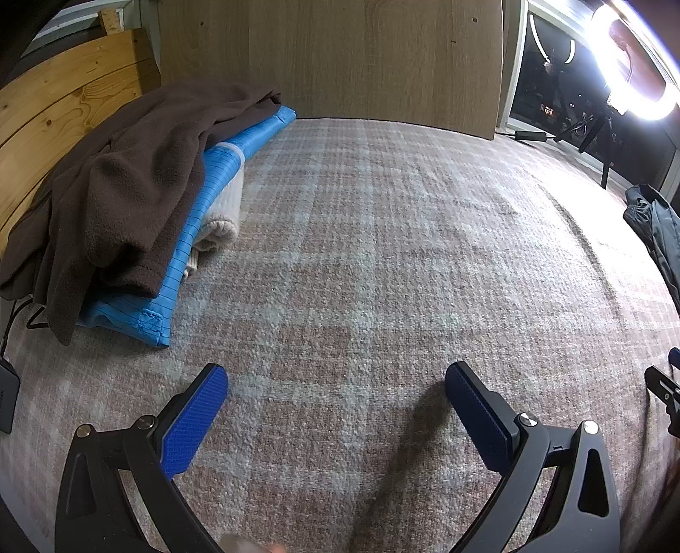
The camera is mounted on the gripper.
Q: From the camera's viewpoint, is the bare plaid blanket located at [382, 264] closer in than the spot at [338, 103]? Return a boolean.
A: true
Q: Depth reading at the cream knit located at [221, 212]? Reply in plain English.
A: Maybe 0.143 meters.
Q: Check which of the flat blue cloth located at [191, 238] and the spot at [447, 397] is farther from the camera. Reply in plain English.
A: The more distant is the flat blue cloth located at [191, 238].
